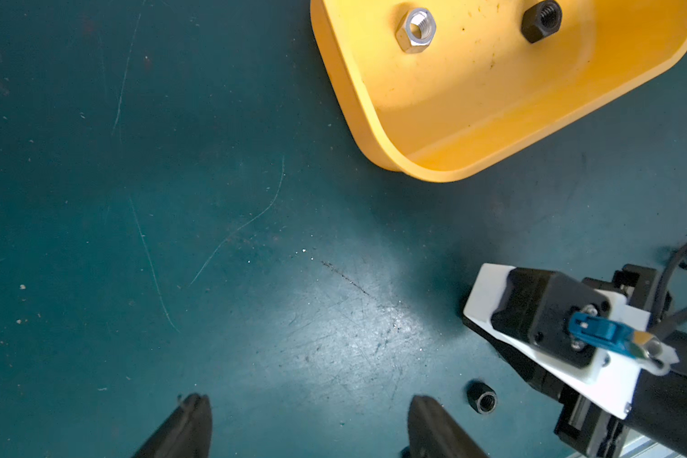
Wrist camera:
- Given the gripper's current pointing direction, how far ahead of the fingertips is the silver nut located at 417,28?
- Around 20.2 centimeters.
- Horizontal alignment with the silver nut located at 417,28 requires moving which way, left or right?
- Right.
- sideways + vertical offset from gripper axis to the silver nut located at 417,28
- 7.8 centimeters to the right, then 11.6 centimeters up.
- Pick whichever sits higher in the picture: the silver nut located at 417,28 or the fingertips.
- The silver nut located at 417,28.
